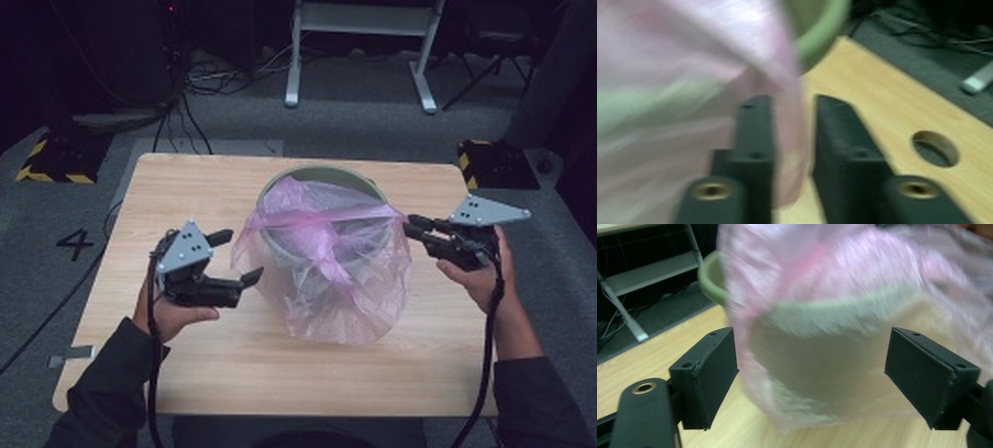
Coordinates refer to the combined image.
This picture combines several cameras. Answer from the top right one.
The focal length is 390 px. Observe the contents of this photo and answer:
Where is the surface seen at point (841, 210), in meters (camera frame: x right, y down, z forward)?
(0.009, 0.019, 0.077)

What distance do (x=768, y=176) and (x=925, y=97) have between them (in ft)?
1.402

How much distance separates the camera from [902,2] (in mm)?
2103

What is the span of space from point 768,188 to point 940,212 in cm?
3.0

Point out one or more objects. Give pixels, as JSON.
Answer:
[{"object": "bag", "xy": [789, 145]}]

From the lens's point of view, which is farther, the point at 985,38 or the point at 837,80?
the point at 985,38

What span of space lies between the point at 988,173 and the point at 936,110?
0.089 metres

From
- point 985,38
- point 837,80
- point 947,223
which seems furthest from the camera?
point 985,38

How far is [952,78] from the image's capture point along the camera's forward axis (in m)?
1.693

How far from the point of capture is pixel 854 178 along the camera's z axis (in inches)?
3.00

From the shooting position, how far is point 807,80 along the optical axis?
0.453 m

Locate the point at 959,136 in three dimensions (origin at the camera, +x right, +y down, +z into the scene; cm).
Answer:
(17.4, 2.6, 43.2)

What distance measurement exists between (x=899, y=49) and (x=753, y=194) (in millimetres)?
1794

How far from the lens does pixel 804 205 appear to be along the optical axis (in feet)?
1.074

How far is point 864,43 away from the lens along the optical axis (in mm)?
1765

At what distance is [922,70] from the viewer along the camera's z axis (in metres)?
1.690

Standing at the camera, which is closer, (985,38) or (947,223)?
(947,223)

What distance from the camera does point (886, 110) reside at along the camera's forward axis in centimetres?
43.9
